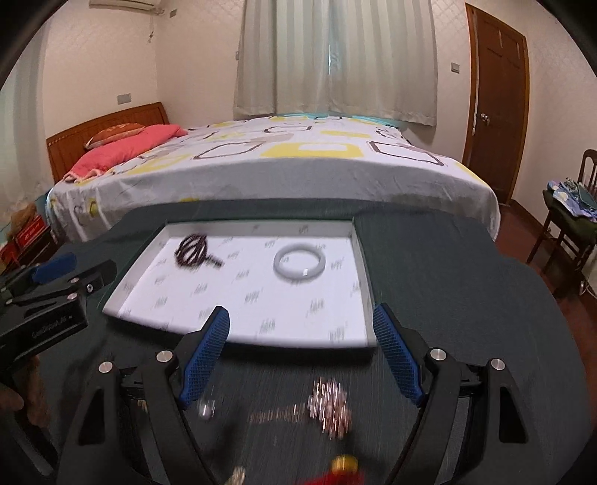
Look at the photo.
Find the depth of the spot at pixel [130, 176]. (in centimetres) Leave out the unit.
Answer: 58.3
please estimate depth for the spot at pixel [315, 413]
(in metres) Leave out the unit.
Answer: 0.149
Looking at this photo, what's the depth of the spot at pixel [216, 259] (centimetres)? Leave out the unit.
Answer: 31.9
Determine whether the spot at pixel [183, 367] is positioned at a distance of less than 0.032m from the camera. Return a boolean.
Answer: False
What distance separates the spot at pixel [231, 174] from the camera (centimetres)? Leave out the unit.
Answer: 52.2
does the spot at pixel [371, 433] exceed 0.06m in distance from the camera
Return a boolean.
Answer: True
